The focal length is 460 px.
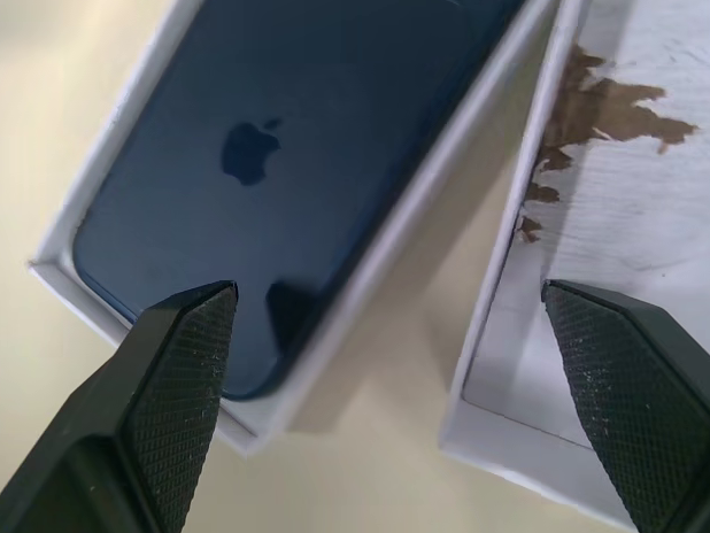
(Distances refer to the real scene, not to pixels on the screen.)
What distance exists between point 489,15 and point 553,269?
0.059 m

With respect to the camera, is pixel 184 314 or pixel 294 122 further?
pixel 294 122

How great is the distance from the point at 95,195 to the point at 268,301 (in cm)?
6.8

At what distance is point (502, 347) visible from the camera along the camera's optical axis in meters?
0.109

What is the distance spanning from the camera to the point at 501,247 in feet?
0.339

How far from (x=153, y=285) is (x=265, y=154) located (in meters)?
0.047

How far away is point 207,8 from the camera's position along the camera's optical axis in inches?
4.95

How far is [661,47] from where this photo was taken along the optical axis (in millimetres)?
93

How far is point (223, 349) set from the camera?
93 millimetres

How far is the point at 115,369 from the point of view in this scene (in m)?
0.063

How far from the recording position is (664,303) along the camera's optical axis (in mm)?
97

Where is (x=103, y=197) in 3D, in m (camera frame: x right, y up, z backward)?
(-0.075, 0.021, -0.133)

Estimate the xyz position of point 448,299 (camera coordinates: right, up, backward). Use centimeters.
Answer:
(2.6, -0.9, -12.4)

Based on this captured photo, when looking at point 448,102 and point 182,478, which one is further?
point 448,102

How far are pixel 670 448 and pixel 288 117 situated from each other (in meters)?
0.100

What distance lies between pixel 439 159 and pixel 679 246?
54 mm

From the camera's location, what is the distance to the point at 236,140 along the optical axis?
0.118m

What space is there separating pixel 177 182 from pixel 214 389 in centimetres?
6.4

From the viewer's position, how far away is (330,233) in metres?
0.107

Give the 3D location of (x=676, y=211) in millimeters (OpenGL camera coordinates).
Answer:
(67, 11, -95)

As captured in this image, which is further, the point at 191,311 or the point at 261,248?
the point at 261,248
